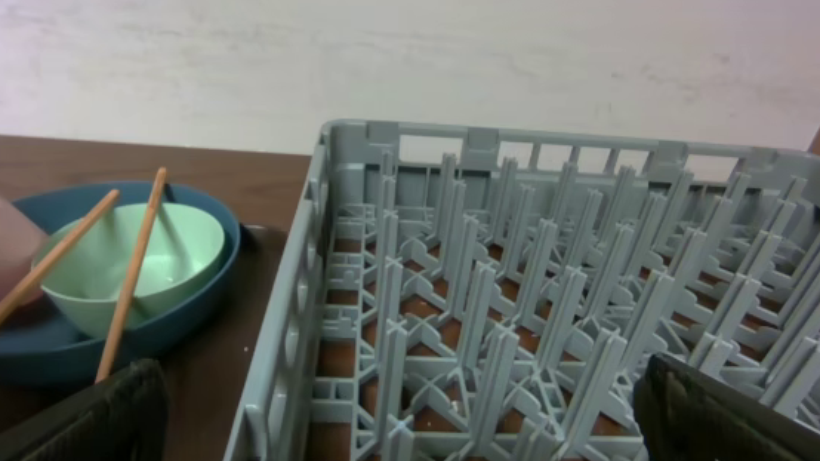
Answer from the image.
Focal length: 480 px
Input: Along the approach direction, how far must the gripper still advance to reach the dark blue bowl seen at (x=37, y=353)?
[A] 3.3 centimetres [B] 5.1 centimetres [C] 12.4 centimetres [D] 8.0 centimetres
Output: C
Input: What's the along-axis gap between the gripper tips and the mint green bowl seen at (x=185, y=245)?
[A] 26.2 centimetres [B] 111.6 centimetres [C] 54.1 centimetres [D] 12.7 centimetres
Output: A
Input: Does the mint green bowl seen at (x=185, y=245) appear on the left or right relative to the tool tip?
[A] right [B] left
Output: B
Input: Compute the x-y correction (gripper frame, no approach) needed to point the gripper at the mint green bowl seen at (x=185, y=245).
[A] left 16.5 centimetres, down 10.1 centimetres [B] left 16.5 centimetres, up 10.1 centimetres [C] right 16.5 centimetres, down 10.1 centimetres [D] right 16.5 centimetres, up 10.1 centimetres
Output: A
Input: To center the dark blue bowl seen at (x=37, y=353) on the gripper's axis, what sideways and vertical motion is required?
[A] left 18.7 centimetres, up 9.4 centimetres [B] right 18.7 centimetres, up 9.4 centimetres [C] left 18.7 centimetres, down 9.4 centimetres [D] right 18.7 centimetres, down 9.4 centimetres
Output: C
